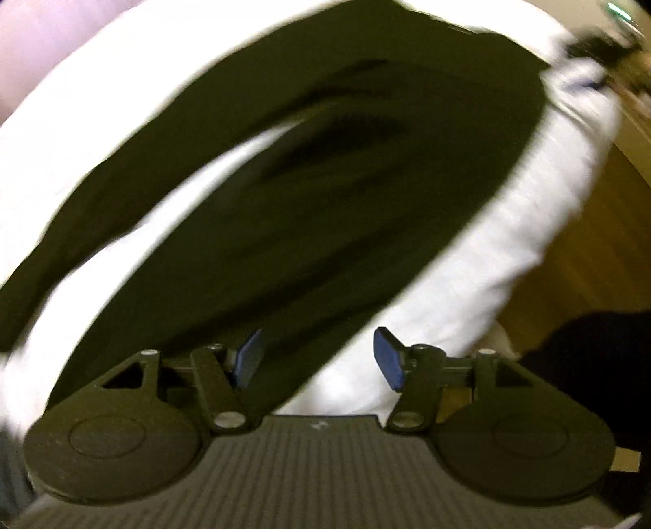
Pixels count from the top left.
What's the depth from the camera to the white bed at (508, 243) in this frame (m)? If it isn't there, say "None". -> 0.220
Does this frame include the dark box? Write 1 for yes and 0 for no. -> 0
